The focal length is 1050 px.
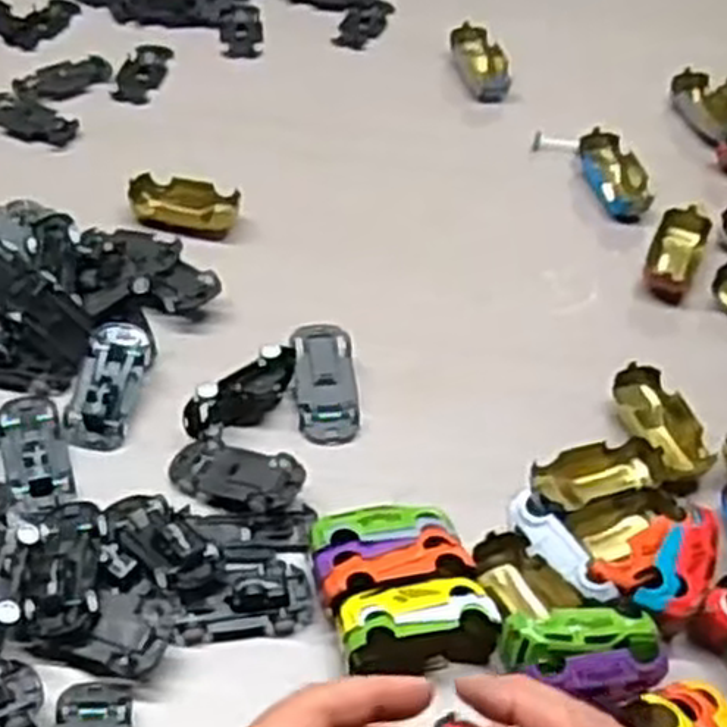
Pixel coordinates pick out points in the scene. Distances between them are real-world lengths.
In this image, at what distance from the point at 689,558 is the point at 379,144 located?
1.167 feet

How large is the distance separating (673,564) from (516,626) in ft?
0.261

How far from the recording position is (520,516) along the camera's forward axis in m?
0.465

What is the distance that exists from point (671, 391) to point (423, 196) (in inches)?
8.13

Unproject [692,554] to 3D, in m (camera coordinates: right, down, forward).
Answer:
(0.140, 0.082, 0.457)

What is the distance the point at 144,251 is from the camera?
0.573m

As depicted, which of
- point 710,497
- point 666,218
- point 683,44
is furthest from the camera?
point 683,44

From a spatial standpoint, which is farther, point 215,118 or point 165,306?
point 215,118

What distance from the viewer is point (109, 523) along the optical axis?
1.470 feet

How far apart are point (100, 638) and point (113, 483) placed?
0.090 m

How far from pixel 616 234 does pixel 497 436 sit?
184mm

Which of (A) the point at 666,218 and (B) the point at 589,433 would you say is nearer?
(B) the point at 589,433

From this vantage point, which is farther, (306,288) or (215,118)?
(215,118)

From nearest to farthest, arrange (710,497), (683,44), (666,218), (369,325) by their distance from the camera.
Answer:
(710,497) → (369,325) → (666,218) → (683,44)

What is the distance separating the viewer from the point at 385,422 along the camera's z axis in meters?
0.525

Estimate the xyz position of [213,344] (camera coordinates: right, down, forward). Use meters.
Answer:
(-0.079, -0.010, 0.552)

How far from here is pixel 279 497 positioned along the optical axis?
46.7 cm

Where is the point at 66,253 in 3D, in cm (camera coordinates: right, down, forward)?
(-15.6, -5.7, 54.9)

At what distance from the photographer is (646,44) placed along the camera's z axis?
0.867 meters

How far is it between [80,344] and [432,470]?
0.611 feet

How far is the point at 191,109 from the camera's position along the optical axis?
698 mm

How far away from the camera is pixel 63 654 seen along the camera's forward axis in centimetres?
41.6

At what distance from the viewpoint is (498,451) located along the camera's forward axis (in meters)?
0.520
